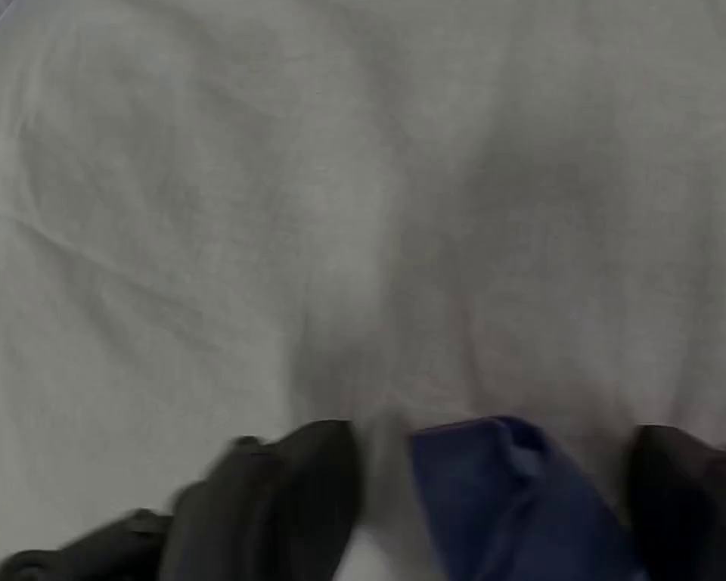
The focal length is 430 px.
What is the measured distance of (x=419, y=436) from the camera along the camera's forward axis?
0.334ft

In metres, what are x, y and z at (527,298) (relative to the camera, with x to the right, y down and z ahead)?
(0.041, 0.003, 0.103)

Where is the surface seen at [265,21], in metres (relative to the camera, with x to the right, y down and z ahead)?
(-0.052, -0.118, 0.171)

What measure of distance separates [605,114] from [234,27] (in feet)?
0.555

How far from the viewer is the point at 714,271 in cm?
8.9

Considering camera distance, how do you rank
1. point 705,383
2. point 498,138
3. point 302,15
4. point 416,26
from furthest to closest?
point 302,15, point 416,26, point 498,138, point 705,383

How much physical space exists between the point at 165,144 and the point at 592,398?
0.576 feet

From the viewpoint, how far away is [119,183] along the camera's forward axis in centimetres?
16.5

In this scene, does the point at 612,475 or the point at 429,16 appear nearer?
the point at 612,475

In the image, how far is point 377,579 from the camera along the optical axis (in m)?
0.096

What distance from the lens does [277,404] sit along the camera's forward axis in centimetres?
11.6

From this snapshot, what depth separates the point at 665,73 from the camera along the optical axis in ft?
0.360

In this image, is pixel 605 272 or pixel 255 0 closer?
pixel 605 272

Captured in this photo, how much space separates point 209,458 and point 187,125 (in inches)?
4.81

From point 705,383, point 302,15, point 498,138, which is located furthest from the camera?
point 302,15

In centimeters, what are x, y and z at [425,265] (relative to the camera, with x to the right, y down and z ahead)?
(1.6, -0.7, 11.4)

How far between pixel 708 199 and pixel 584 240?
4.3cm

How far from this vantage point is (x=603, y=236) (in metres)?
0.101

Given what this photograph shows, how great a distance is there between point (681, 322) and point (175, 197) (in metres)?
0.168

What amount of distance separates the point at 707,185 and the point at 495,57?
0.277 feet

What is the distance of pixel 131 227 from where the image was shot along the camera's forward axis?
15.5 cm

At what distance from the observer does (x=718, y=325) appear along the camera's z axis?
3.34 inches

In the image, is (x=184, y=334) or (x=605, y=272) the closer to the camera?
(x=605, y=272)
